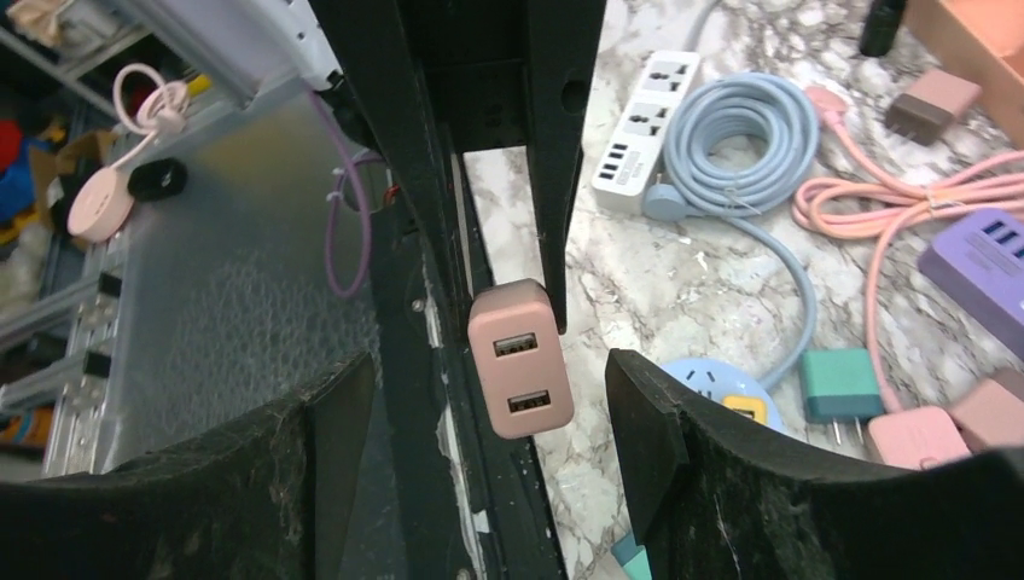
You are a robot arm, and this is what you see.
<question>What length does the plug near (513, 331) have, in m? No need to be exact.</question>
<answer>0.05m</answer>
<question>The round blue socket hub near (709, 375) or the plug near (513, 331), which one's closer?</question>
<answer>the plug</answer>
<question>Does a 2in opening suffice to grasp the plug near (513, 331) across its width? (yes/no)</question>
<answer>yes</answer>
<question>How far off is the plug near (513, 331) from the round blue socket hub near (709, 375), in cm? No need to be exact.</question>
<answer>26cm</answer>
